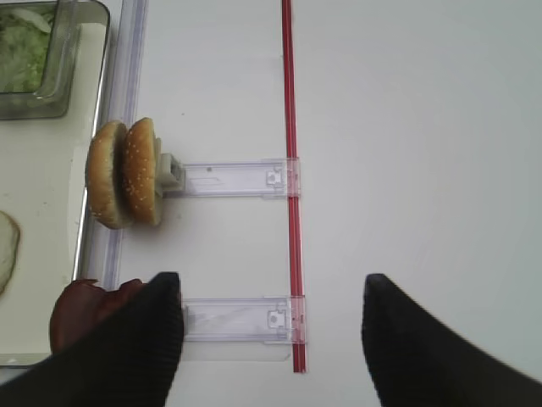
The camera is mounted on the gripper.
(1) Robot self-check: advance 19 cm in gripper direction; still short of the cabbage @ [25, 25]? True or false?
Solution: True.
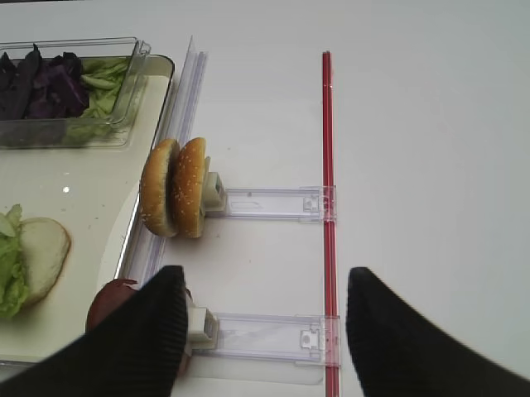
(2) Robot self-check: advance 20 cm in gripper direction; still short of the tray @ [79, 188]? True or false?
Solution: True.
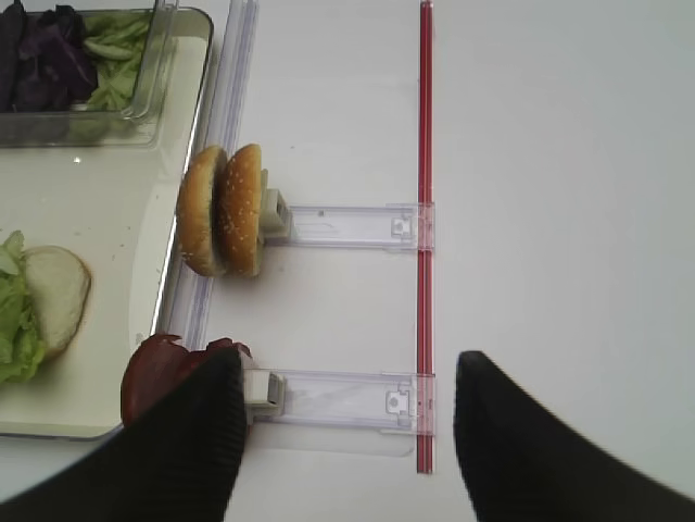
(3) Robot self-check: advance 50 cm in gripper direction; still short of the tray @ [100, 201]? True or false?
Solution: False.
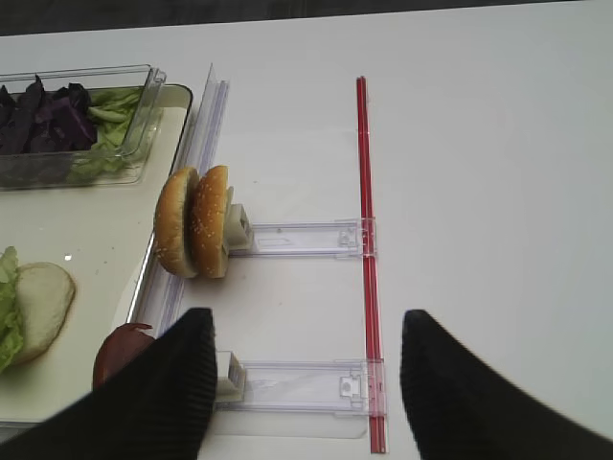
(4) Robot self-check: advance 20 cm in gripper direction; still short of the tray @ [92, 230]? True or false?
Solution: True.
